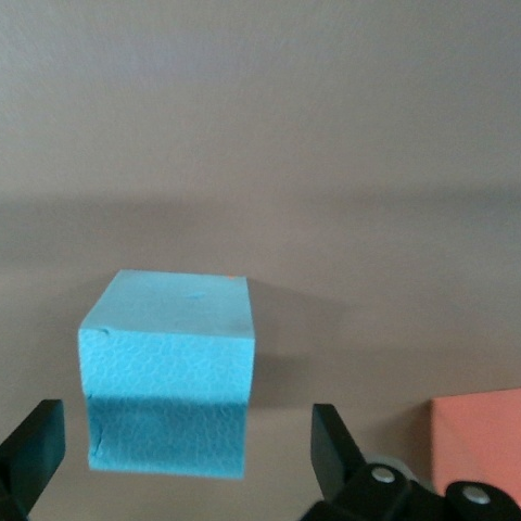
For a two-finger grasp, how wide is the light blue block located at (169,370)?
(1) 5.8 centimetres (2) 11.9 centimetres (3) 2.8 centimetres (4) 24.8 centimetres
1
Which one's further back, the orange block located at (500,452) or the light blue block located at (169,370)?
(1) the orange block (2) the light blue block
1
